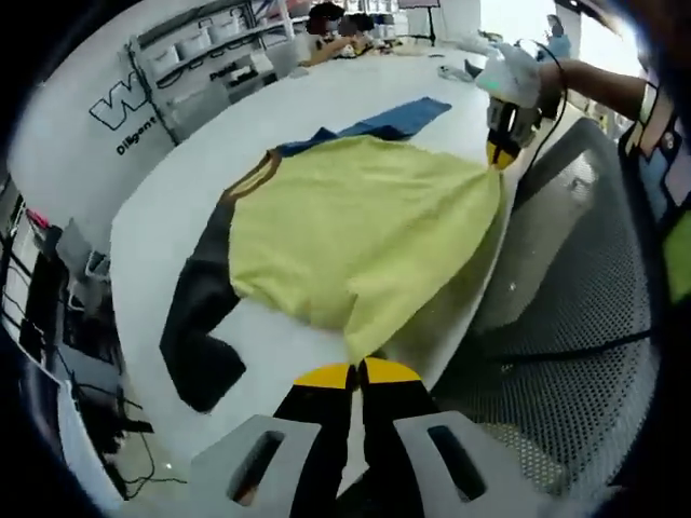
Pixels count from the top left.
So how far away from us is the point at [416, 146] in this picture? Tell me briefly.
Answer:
That's 34.7 centimeters.
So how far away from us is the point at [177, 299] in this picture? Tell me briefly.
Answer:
That's 26.6 centimeters.
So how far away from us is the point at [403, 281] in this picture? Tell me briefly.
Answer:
That's 21.2 centimeters.
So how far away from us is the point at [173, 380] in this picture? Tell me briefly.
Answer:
That's 19.0 centimeters.
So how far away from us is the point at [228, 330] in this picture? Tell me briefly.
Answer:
That's 23.5 centimeters.
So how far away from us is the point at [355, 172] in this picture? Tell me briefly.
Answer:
That's 33.1 centimeters.
